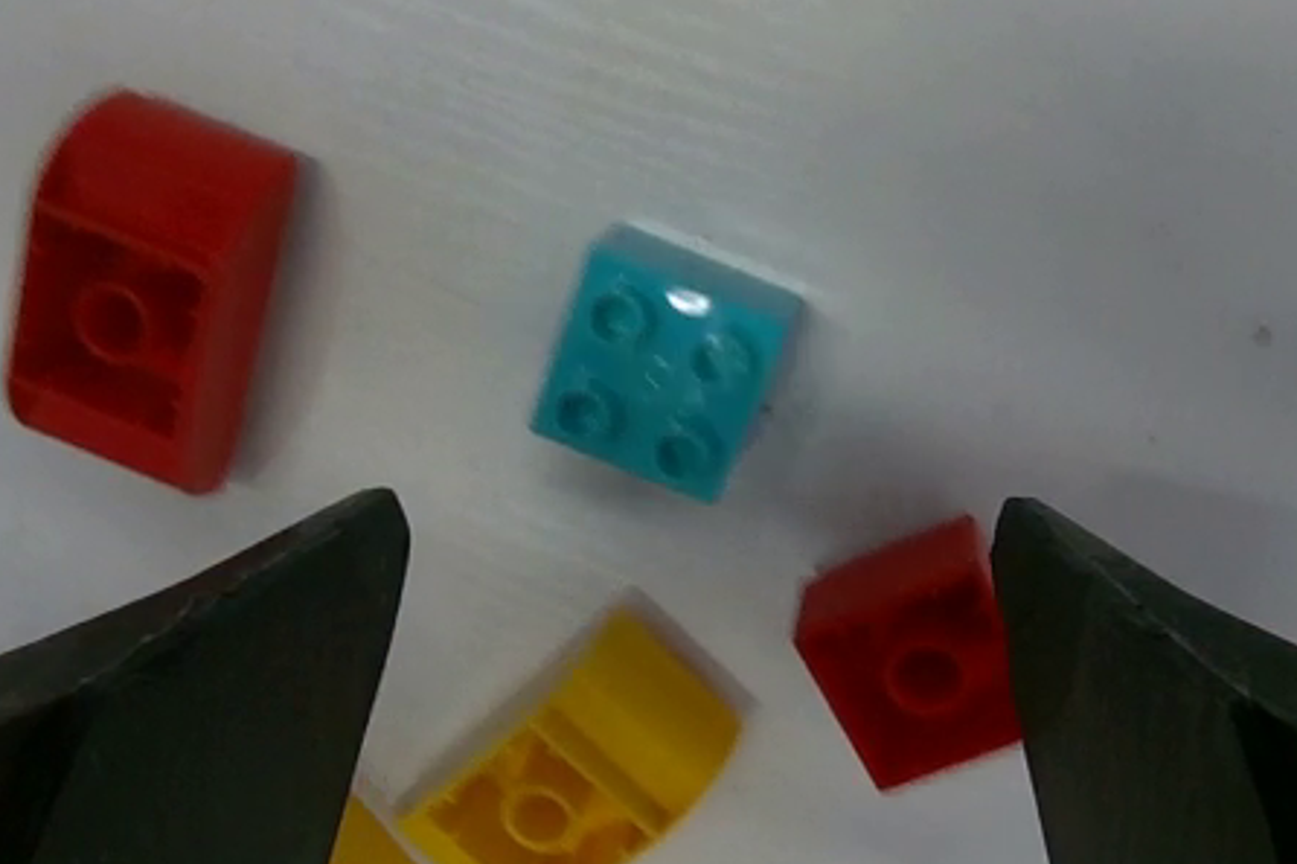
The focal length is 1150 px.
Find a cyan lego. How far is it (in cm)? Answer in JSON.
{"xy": [670, 353], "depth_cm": 16.8}
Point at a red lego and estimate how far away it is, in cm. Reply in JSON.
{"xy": [161, 202], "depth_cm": 17.2}
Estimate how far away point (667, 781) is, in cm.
19.3
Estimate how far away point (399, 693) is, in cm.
21.6
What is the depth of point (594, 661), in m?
0.19
